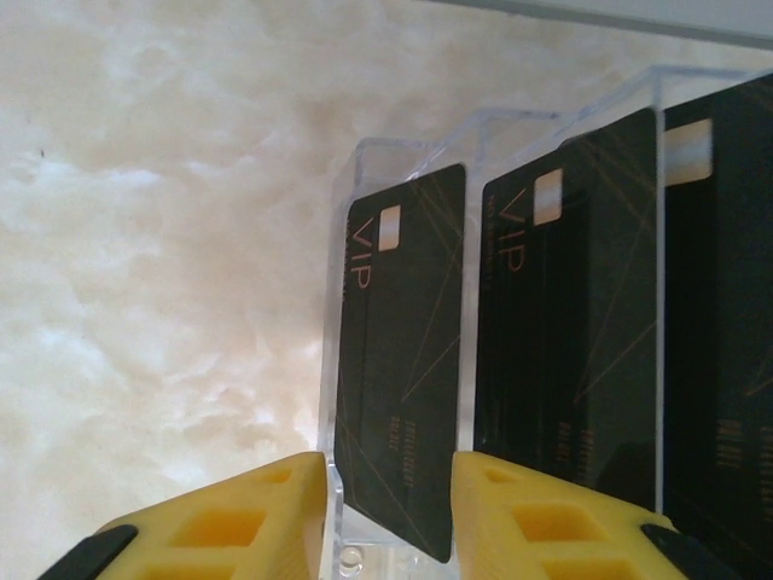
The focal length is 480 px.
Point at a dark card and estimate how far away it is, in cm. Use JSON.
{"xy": [401, 317], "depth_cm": 11.7}
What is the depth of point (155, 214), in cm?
14.1
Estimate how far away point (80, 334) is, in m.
0.136
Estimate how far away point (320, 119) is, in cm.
15.0
